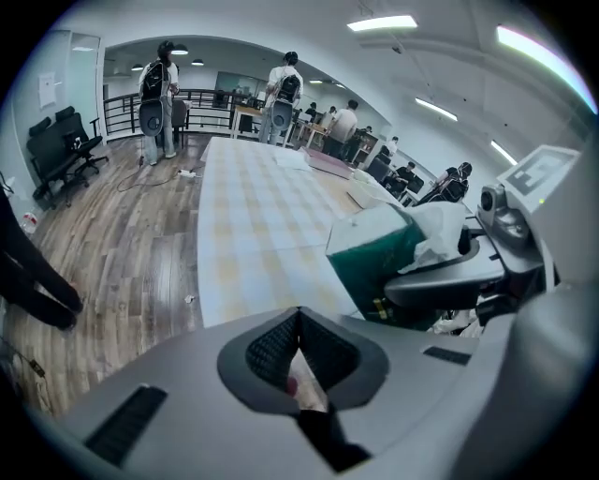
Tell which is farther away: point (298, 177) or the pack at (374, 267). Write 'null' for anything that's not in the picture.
Point (298, 177).

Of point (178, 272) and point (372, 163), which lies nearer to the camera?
Point (178, 272).

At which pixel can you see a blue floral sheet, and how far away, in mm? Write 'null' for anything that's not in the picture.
null

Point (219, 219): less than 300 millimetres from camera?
Yes.

